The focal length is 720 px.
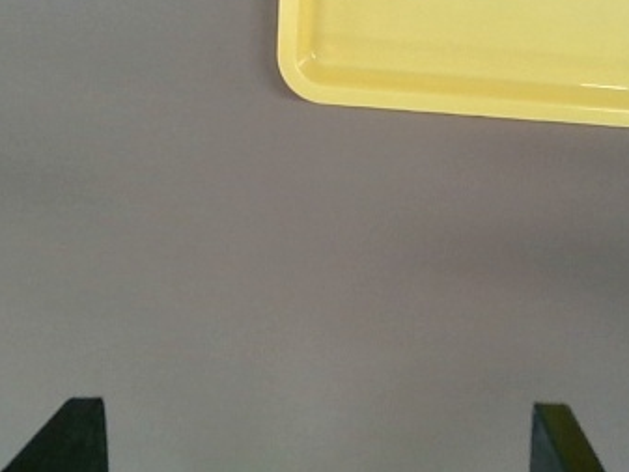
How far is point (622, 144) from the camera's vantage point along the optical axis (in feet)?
1.873

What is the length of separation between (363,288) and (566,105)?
0.762ft

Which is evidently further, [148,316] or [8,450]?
[8,450]

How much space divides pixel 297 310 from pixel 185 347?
0.355 feet

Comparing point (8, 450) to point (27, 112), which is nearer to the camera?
point (27, 112)

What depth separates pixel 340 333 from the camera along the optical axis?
0.657 meters

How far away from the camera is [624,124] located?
54.2 centimetres

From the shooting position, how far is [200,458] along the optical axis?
2.366 ft

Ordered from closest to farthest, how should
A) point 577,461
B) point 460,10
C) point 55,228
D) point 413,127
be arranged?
point 577,461, point 460,10, point 413,127, point 55,228

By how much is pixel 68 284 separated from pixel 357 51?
0.325 meters

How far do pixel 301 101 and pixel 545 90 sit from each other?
19.6 centimetres

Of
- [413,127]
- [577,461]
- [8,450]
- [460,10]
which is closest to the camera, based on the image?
[577,461]

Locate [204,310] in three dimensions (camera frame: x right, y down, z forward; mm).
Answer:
(-96, 64, 658)

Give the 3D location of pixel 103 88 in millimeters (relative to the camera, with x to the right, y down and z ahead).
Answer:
(-169, -119, 585)

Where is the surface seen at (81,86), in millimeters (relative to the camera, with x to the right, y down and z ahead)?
(-186, -121, 585)

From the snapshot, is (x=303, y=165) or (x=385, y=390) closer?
(x=303, y=165)

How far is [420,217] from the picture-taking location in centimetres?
60.9

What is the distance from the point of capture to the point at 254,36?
1.834 ft

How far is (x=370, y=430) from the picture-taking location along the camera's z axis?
0.696 m

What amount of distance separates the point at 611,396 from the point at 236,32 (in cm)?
46.7

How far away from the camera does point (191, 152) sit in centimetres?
60.1

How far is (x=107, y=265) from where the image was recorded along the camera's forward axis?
0.647 meters

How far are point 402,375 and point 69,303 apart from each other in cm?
30.3
